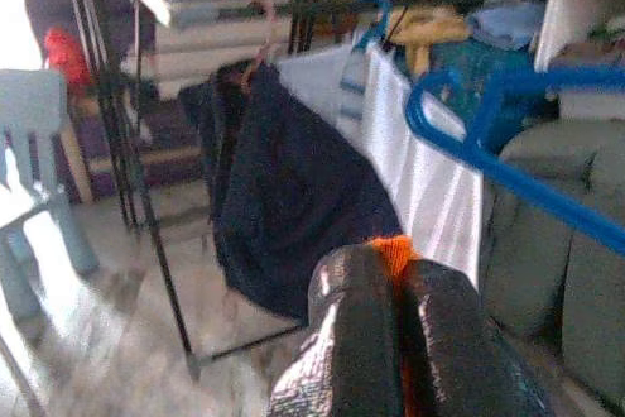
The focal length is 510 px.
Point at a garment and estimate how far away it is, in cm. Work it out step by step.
Location: (434, 193)
Endpoints: (367, 76), (477, 260)
Span in the image = √((477 - 367)² + (260 - 76)²) = 214 px
True span ≈ 32.1 cm
Depth = focal length × true span / span in the image = 510 × 32.1 / 214 = 76.5 cm
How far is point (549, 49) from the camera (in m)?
1.132
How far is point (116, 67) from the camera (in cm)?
108.5
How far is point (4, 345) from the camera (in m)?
0.967
